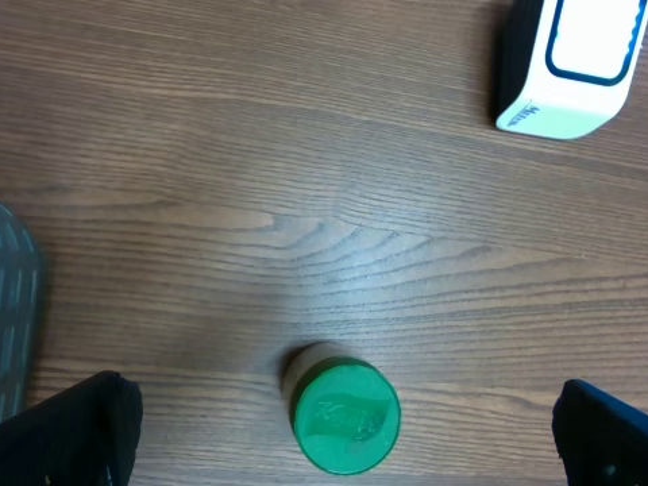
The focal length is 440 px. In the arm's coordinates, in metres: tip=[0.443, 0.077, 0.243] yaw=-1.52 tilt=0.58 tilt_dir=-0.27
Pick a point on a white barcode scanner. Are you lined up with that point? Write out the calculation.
White barcode scanner: at (573, 39)
Going straight down, the gripper lands at: (273, 317)
Offset right in the picture ≈ 0.212 m
Offset up in the picture ≈ 0.210 m
Picture right, in the arm's axes = (cos(yaw), sin(yaw)) = (cos(-1.52), sin(-1.52)) = (0.051, -0.999)
Picture up, in the arm's axes = (-sin(yaw), cos(yaw)) = (0.999, 0.051)
Move = offset right × picture right + offset up × picture up = 0.212 × (0.051, -0.999) + 0.210 × (0.999, 0.051) = (0.221, -0.201) m
Target = tip + move = (0.443, 0.077) + (0.221, -0.201) = (0.664, -0.124) m
Distance to move = √(0.221² + (-0.201)²) = 0.299 m
Lined up (within 0.02 m)? 0.299 ≥ 0.02, so no
